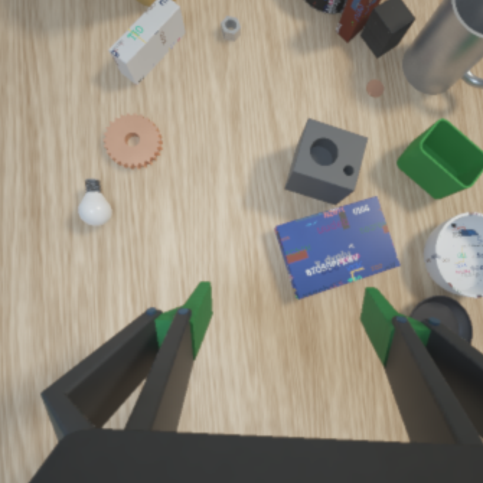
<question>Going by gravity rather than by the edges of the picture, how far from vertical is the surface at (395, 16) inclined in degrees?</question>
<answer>90°</answer>
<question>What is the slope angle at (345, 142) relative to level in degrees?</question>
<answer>1°</answer>
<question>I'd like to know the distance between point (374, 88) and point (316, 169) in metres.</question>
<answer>0.15 meters</answer>
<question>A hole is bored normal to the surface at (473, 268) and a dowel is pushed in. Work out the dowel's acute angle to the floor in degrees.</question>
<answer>90°</answer>
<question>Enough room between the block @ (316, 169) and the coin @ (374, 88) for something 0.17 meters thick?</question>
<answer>nope</answer>
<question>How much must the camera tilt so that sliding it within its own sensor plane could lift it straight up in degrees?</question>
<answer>82°</answer>
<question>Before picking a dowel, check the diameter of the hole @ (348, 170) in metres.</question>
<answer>0.01 meters</answer>
